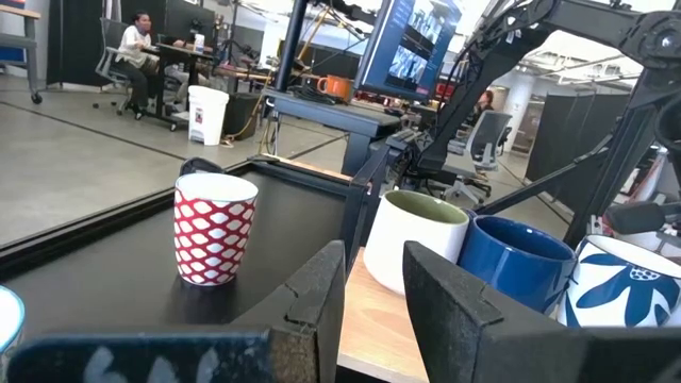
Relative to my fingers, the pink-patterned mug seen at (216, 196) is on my left.
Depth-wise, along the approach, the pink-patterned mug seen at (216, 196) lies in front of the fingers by 24.6cm.
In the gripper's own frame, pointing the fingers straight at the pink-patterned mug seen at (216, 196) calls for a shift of 14.6cm left and 7.1cm down.
